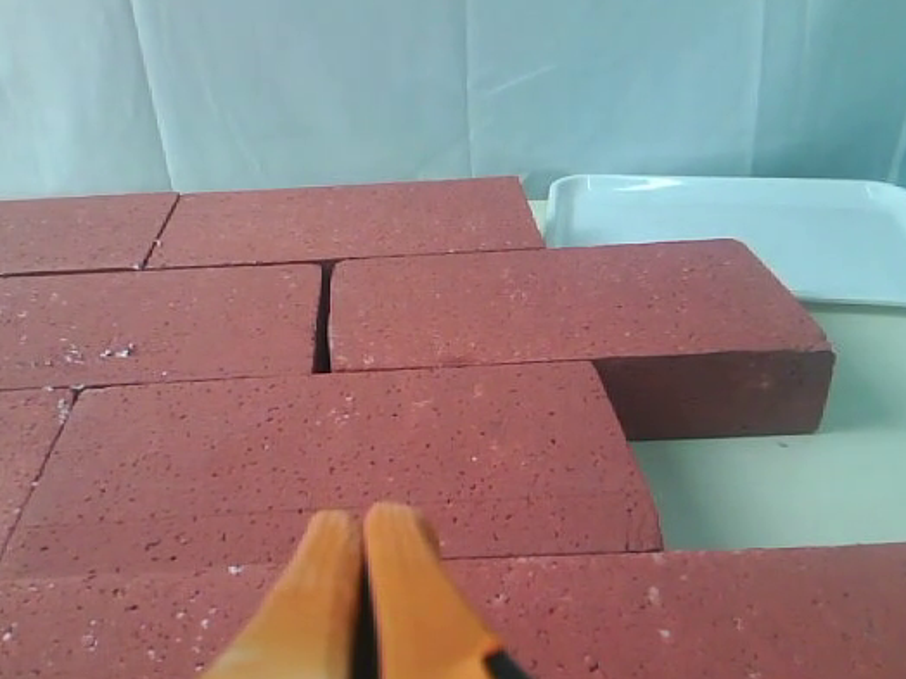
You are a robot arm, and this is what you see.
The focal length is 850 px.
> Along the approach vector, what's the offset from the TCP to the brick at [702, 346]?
Roughly 26.9cm.
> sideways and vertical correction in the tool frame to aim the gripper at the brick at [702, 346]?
Right by 15.8cm, down by 6.7cm.
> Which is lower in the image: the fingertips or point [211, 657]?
Point [211, 657].
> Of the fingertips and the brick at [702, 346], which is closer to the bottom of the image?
The fingertips.
